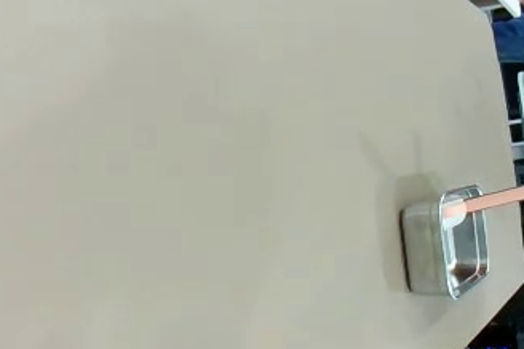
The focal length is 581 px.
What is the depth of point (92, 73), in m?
0.327
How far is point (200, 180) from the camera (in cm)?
40.0
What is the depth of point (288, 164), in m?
0.492
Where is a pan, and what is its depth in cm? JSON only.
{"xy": [446, 245], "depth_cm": 64.7}
